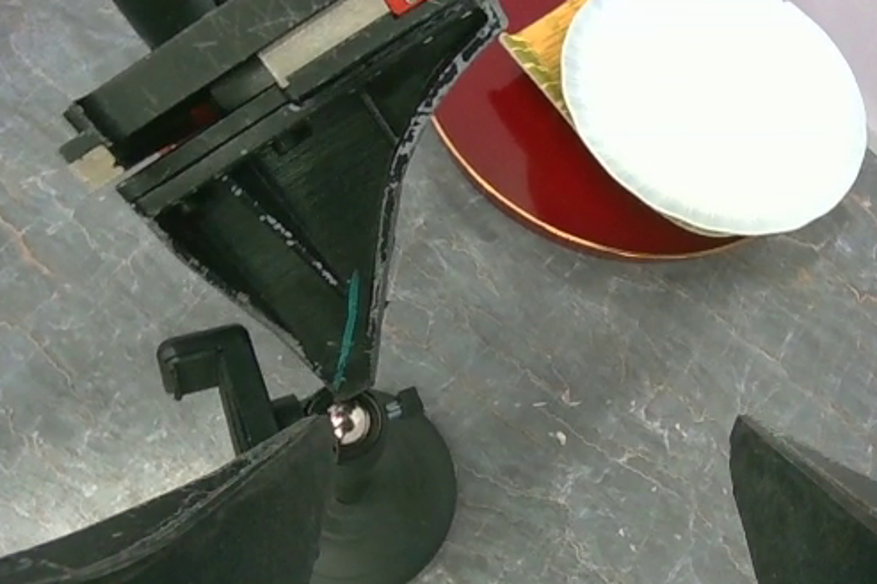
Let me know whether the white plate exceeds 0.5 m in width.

no

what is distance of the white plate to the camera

0.478 m

